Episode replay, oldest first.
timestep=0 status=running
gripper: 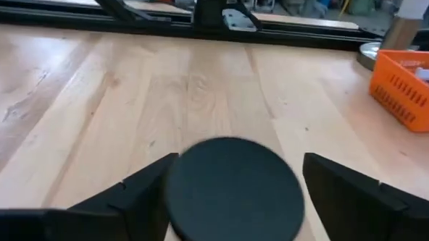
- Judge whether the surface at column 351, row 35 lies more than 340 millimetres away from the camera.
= Yes.
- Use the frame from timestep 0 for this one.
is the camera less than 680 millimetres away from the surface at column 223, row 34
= Yes.
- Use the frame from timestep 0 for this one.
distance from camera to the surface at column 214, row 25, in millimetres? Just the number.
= 407
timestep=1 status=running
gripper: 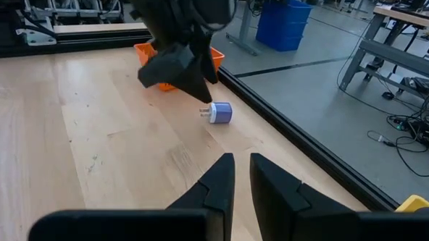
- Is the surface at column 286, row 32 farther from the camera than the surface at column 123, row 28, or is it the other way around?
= surface at column 286, row 32
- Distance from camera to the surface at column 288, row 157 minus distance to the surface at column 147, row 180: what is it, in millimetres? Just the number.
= 64
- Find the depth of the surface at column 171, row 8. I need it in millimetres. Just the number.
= 273
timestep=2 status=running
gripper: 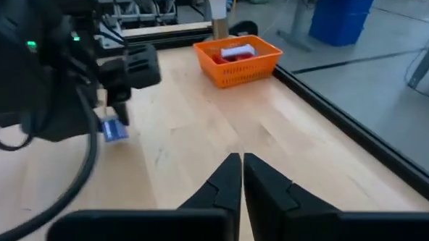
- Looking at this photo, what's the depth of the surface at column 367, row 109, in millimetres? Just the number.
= 1886
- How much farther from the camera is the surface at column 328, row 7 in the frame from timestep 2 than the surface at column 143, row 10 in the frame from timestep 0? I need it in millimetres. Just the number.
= 2363
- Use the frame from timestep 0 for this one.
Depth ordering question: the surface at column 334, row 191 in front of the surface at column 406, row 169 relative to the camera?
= Yes.
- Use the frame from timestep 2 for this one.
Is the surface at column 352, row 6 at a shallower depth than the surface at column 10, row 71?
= No.
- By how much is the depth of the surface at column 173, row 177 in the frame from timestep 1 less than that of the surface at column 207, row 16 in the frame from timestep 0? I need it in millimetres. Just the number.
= 97
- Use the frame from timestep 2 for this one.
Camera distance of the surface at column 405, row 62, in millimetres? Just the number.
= 2601
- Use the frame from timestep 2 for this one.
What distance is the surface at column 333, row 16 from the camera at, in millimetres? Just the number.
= 2773
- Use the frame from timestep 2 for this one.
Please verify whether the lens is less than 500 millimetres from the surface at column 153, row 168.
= Yes.
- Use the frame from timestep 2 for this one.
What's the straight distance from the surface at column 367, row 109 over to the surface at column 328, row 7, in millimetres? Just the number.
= 1567
